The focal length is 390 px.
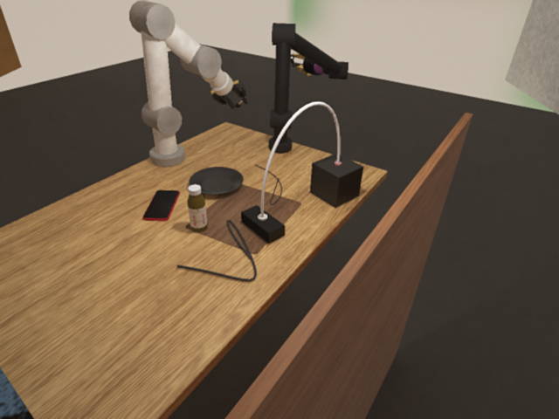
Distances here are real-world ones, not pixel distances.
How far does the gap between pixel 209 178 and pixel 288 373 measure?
0.875 m

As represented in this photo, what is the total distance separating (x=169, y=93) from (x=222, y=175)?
30.2cm

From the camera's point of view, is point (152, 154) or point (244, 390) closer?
point (152, 154)

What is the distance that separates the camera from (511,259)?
2.280 m

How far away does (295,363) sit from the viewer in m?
0.454

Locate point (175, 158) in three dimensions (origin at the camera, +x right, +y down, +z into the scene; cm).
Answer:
(-34.9, -17.1, 129.5)

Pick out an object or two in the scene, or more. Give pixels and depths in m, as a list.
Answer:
- phone [162, 205]: 1.101 m
- bottle [196, 209]: 0.972 m
- plate [217, 180]: 1.228 m

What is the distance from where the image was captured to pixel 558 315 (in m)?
1.941

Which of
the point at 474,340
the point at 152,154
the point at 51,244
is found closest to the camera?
the point at 51,244

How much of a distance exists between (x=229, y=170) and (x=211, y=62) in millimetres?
338

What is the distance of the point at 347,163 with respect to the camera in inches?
44.32

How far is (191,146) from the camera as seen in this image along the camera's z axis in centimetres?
143.8

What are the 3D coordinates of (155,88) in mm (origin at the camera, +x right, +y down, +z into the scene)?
(-376, -368, 1178)

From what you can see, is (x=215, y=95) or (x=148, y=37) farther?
(x=215, y=95)

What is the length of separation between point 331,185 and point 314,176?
6.7 centimetres

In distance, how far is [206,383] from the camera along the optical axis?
1603 millimetres

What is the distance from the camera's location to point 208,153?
139.4 centimetres

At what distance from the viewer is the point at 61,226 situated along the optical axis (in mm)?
1025
